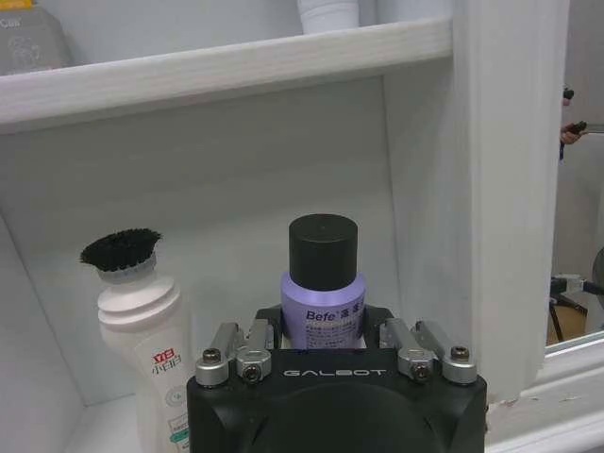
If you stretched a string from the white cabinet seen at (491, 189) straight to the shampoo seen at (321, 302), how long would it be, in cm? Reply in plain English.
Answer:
Taking depth into account, the white cabinet seen at (491, 189) and the shampoo seen at (321, 302) are 9.8cm apart.
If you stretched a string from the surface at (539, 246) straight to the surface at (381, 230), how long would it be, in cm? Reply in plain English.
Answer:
Taking depth into account, the surface at (539, 246) and the surface at (381, 230) are 12.2cm apart.
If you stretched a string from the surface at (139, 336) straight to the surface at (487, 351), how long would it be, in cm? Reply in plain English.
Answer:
Taking depth into account, the surface at (139, 336) and the surface at (487, 351) are 18.5cm apart.
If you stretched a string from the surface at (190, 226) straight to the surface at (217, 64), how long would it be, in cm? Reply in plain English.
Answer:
Taking depth into account, the surface at (190, 226) and the surface at (217, 64) are 13.9cm apart.
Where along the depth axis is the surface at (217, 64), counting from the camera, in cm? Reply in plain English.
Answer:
From the viewpoint of this photo, the surface at (217, 64) is 15.3cm away.
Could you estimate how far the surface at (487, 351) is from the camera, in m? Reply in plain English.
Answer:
From the lens, the surface at (487, 351) is about 0.207m away.
